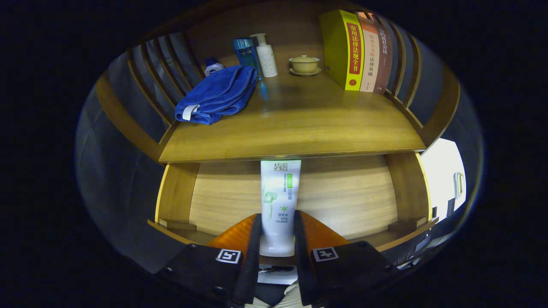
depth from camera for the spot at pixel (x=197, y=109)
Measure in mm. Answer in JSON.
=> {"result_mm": 253}
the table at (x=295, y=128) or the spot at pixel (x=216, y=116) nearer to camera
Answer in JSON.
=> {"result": "table at (x=295, y=128)"}
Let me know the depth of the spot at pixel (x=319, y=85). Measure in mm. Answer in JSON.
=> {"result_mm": 311}
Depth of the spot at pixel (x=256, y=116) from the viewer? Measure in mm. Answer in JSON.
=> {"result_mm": 267}
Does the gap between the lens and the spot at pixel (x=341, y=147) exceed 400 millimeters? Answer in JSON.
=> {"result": false}
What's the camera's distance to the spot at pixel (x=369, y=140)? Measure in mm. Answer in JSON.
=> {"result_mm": 190}
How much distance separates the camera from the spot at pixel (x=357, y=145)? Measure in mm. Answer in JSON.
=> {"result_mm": 190}
